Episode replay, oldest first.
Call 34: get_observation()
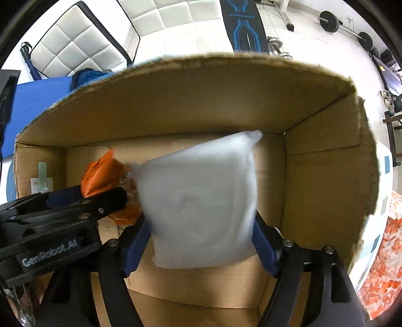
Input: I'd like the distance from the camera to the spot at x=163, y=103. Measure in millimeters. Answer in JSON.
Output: {"answer_mm": 72}
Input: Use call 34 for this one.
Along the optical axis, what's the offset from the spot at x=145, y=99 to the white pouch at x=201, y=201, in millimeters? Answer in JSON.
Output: {"answer_mm": 23}
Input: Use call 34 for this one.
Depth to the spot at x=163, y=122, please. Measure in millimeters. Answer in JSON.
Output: {"answer_mm": 103}
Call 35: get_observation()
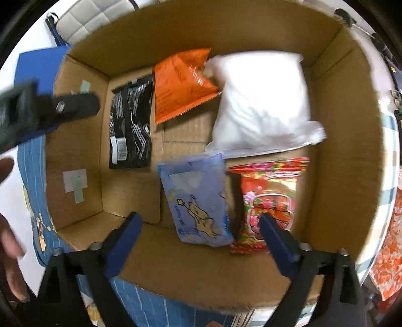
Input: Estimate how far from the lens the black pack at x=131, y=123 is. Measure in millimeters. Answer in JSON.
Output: {"answer_mm": 177}
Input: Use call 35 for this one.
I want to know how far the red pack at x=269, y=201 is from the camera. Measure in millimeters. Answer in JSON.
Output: {"answer_mm": 128}
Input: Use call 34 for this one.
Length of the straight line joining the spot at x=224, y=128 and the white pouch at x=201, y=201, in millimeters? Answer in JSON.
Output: {"answer_mm": 60}
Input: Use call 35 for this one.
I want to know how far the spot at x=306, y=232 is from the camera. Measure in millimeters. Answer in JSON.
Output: {"answer_mm": 141}
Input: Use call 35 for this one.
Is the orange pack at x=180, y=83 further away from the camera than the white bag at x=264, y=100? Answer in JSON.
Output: {"answer": true}
